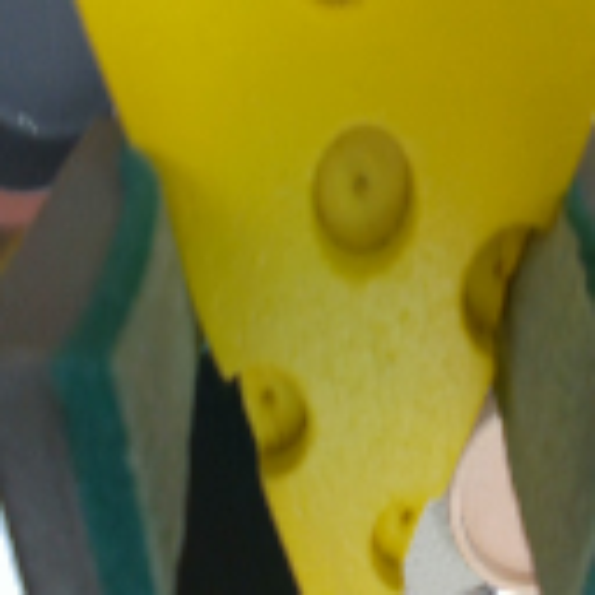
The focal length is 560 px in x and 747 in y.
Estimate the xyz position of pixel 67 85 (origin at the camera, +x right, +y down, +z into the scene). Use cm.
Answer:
(-11.1, -7.8, 27.5)

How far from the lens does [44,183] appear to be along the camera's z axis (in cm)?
28.1

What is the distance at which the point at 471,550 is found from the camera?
431 millimetres

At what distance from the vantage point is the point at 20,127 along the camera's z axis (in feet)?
0.920

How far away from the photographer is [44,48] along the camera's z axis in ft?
0.883

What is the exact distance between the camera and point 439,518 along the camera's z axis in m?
0.433

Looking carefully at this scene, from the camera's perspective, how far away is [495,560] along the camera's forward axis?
44.7cm

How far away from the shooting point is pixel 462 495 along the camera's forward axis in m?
0.421

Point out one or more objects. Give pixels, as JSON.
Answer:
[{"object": "yellow cheese wedge", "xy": [350, 234]}]

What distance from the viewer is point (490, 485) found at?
422 mm
